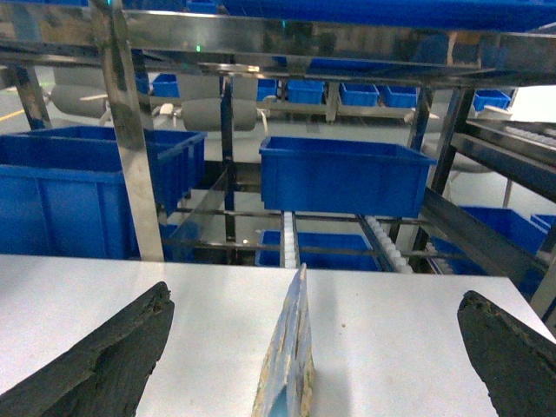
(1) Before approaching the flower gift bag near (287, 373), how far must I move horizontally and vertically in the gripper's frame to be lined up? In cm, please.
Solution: Shift 0.9 centimeters to the left and 13.3 centimeters down.
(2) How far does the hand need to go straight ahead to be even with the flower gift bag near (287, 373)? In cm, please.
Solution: I'd say 6.9 centimeters.
